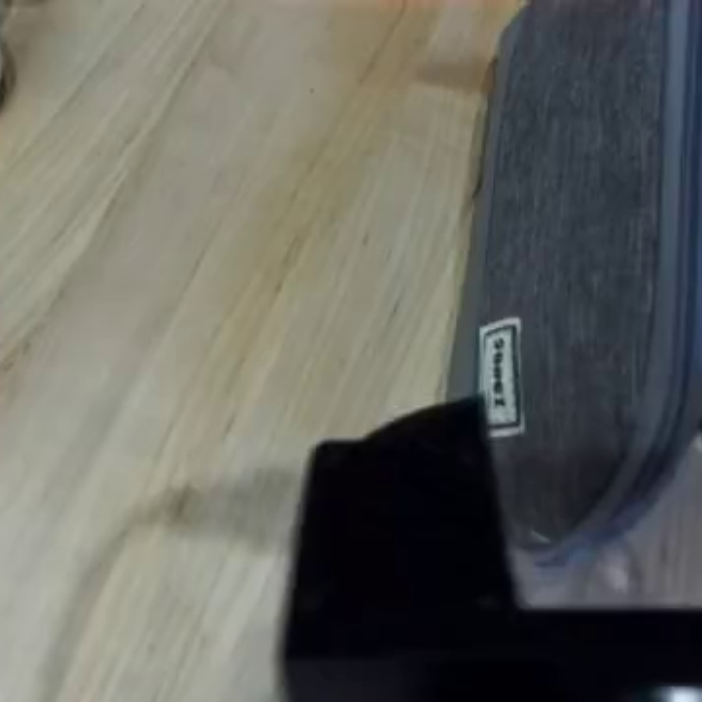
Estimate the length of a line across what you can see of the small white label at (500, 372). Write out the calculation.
Real size ≈ 3.7 cm
Edges: (498, 323), (503, 436)
Apparent size = √((503 - 498)² + (436 - 323)²) = 113 px
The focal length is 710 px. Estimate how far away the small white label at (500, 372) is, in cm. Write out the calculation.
Distance = focal length · real size / apparent size = 710 · 3.7 / 113 = 23.2 cm
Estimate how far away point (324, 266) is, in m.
0.286
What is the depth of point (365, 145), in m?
0.302
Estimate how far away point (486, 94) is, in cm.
31.0
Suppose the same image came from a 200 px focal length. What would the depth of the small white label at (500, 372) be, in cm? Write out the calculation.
Distance = focal length · real size / apparent size = 200 · 3.7 / 113 = 6.5 cm
